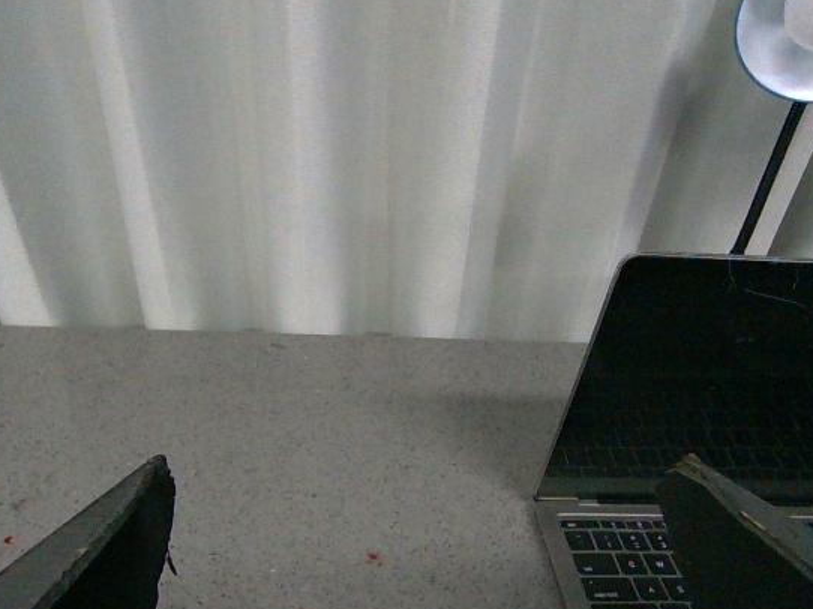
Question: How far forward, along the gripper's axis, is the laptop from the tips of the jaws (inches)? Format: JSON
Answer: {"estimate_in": 8.5}

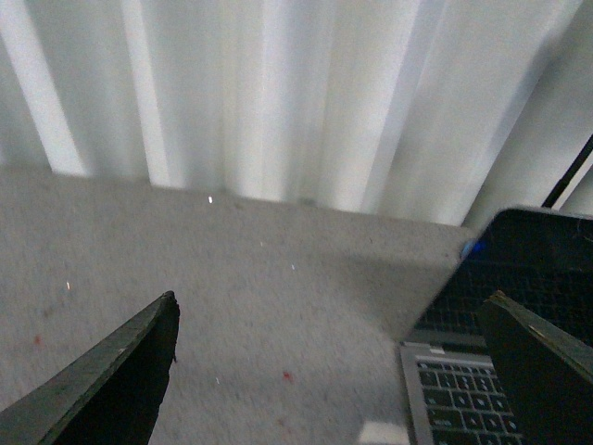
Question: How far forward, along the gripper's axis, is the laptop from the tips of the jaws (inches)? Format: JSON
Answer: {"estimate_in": 5.6}

